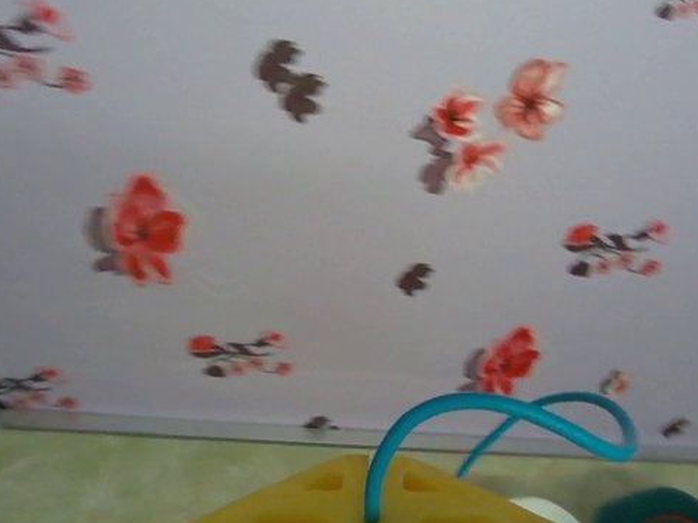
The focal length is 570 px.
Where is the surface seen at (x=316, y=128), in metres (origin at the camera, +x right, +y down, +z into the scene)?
(-0.026, -0.111, 0.482)

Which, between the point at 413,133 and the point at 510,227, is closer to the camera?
the point at 413,133

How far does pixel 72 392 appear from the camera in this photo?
0.636 meters

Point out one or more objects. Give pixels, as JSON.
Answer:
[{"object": "light blue cable", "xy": [520, 410]}]

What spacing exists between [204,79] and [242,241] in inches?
5.98

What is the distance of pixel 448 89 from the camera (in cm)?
47.2

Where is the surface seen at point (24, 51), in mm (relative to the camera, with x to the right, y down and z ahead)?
(-241, -156, 431)

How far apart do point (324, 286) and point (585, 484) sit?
412 millimetres

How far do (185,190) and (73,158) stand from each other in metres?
0.092

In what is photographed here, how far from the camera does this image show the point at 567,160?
0.517 meters

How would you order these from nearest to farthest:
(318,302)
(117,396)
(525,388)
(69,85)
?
(69,85) → (318,302) → (117,396) → (525,388)

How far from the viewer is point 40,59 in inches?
17.14

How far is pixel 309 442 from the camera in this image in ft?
2.209

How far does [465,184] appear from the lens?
1.715 feet

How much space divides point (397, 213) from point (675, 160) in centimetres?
26.5

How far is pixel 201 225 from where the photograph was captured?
20.77 inches

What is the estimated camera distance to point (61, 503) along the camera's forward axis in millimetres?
549

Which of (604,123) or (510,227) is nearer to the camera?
(604,123)
